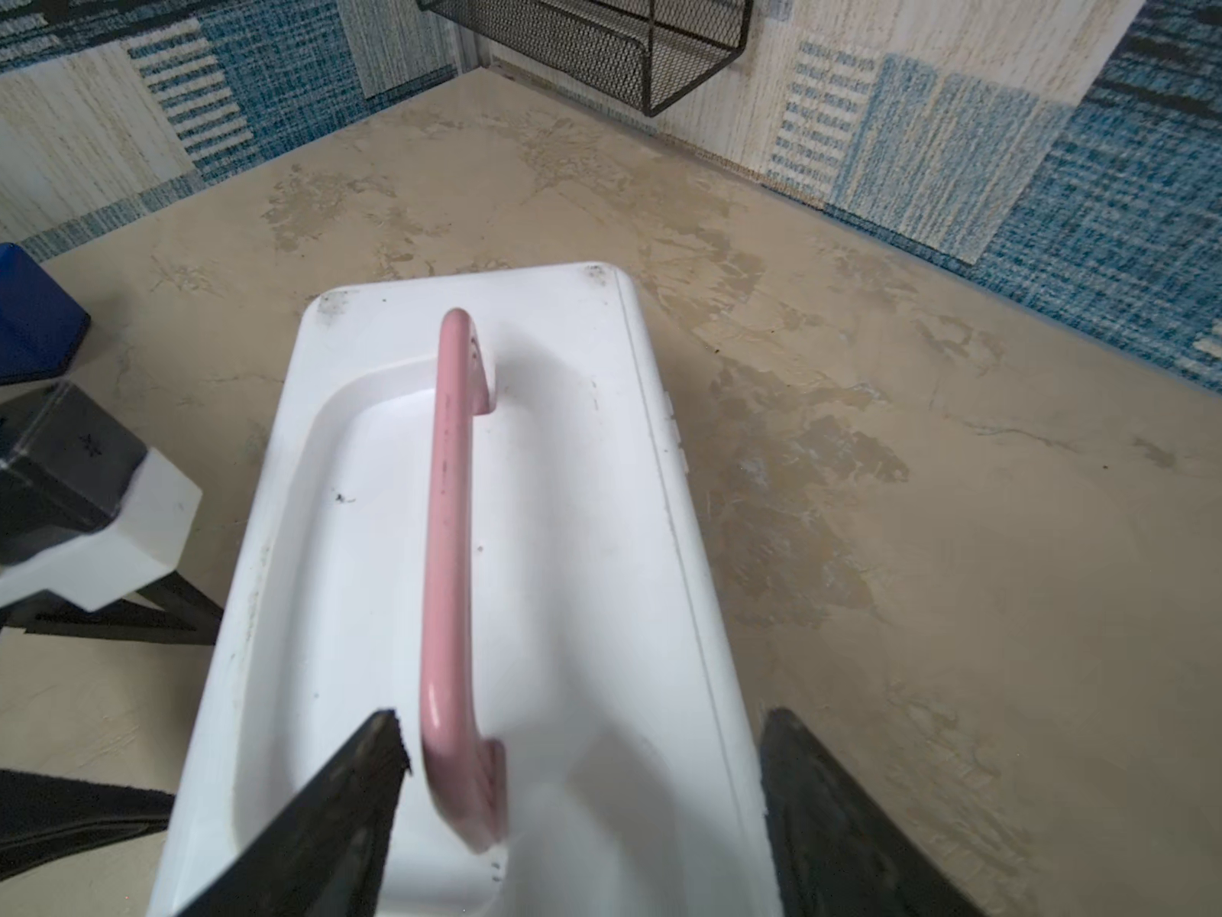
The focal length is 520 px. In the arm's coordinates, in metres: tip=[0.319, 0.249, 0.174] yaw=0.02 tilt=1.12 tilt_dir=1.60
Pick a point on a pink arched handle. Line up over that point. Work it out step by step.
Pink arched handle: pixel (463, 759)
Going straight down, the gripper lands at: (580, 776)
Offset right in the picture ≈ -0.019 m
Offset up in the picture ≈ -0.002 m
Picture right, in the arm's axes = (cos(yaw), sin(yaw)) = (cos(0.02), sin(0.02)) = (1.000, 0.020)
Picture up, in the arm's axes = (-sin(yaw), cos(yaw)) = (-0.020, 1.000)
Move = offset right * picture right + offset up * picture up = -0.019 * (1.000, 0.020) + (-0.002) * (-0.020, 1.000) = (-0.019, -0.002) m
New position = tip + move = (0.319, 0.249) + (-0.019, -0.002) = (0.300, 0.247) m
Length of the move = sqrt((-0.019)^2 + (-0.002)^2) = 0.019 m
Lined up before the move (within 0.02 m)? 0.019 < 0.02, so yes
